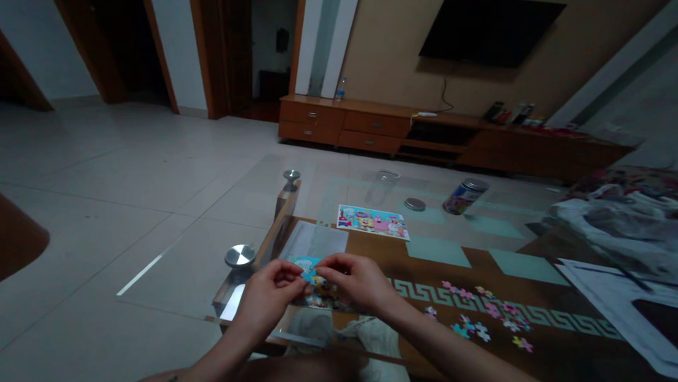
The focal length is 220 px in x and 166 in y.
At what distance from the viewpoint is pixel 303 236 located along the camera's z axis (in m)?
0.789

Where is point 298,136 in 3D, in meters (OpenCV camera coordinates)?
(-0.313, -0.550, 1.634)

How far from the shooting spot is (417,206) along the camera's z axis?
0.628 meters

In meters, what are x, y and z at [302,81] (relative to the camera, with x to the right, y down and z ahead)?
(-0.291, -1.131, 1.679)

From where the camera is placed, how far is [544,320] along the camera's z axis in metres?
0.405

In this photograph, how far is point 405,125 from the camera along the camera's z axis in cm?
172.1

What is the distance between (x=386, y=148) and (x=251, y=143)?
1.090 metres

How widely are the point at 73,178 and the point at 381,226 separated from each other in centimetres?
147.9

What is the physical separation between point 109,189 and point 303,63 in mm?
1681

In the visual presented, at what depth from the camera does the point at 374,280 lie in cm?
27.4

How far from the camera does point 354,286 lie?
27.2cm

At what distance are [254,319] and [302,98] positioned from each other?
187.5cm

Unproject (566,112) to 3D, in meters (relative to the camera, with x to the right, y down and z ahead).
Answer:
(1.644, -0.764, 1.860)

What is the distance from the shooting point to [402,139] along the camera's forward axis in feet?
5.868

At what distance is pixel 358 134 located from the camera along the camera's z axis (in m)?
1.717

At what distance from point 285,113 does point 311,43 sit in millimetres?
678

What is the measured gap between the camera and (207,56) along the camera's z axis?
66.16 inches

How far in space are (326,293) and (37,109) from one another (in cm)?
250.4
